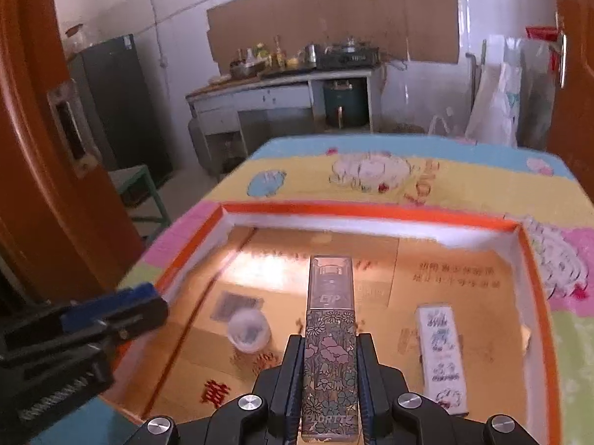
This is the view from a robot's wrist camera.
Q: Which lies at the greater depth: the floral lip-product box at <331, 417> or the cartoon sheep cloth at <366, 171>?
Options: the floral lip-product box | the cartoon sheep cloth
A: the cartoon sheep cloth
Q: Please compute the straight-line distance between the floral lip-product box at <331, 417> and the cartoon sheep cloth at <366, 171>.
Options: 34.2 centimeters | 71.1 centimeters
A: 34.2 centimeters
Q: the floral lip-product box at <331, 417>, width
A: 1.8 centimeters
